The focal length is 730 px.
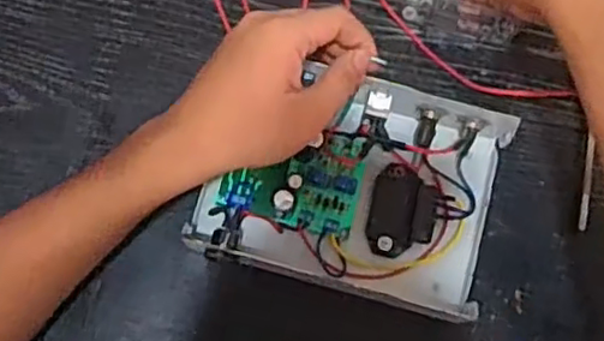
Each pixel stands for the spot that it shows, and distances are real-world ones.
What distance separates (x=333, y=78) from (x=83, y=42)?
237 millimetres

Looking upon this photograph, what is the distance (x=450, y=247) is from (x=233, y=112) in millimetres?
213

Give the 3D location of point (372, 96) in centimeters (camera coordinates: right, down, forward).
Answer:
(5.1, -5.3, 53.3)

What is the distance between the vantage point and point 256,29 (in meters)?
0.418

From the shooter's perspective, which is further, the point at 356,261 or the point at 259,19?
the point at 356,261

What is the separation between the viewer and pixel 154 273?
0.531m

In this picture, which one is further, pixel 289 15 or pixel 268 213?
pixel 268 213

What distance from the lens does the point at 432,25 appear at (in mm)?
586

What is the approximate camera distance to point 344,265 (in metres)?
0.529

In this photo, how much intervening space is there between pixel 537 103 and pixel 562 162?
48 millimetres

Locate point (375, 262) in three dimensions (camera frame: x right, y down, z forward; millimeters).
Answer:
(53, 66, 535)

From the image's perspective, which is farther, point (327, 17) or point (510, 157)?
point (510, 157)

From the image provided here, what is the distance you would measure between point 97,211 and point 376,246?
210 millimetres

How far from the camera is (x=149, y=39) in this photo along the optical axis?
57.3cm

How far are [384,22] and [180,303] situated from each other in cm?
26.9

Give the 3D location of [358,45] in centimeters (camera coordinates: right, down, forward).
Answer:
(3.4, -7.7, 45.2)

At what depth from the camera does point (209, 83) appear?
0.426 metres

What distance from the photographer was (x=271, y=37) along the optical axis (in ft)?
1.357

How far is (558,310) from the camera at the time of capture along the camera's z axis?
1.787ft

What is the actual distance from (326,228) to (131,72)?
0.194 metres

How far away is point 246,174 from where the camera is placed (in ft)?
1.773
